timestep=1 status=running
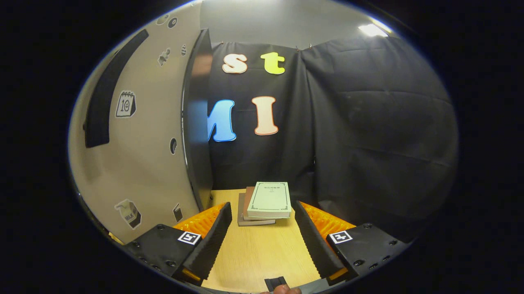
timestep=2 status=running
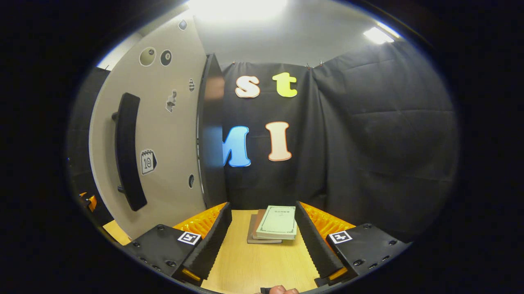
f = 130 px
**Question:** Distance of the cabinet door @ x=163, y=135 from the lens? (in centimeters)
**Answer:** 19.5 centimetres

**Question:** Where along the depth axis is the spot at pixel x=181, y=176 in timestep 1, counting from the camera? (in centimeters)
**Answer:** 28.6 centimetres

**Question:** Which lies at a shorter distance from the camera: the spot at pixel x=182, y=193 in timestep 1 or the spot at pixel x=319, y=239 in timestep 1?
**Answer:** The spot at pixel x=319, y=239 in timestep 1

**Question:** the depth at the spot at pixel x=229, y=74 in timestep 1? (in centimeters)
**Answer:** 70.8 centimetres

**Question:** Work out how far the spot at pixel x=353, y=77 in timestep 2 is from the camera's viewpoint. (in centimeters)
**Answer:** 55.9 centimetres

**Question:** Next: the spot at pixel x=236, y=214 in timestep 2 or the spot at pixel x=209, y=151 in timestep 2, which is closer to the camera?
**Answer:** The spot at pixel x=209, y=151 in timestep 2

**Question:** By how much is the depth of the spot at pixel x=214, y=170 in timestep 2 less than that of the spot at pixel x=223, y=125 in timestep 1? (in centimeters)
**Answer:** 24.5 centimetres

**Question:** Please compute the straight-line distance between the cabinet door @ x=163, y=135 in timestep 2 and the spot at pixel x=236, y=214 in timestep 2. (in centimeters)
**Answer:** 70.7 centimetres

